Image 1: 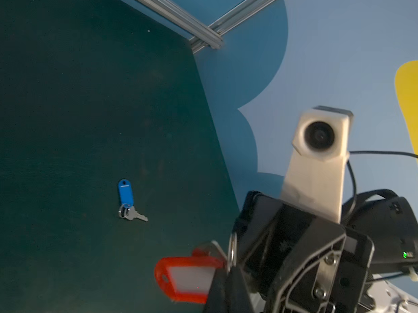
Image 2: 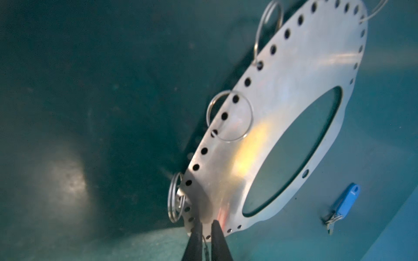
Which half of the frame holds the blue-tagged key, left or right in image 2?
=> right
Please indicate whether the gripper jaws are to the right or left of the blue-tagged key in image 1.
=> right
